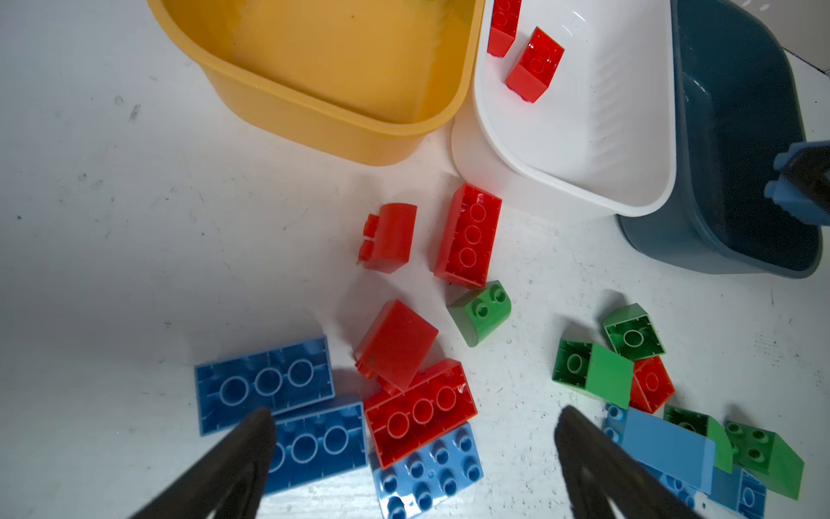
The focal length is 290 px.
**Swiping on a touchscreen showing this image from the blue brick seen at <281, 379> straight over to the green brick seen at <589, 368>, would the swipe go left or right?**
right

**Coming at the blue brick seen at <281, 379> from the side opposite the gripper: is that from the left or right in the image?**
left

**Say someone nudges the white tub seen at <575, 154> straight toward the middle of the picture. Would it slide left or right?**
left

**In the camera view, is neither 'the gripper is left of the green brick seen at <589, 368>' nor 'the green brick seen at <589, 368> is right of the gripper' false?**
yes

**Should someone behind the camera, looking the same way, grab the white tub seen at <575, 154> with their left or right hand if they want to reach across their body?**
left

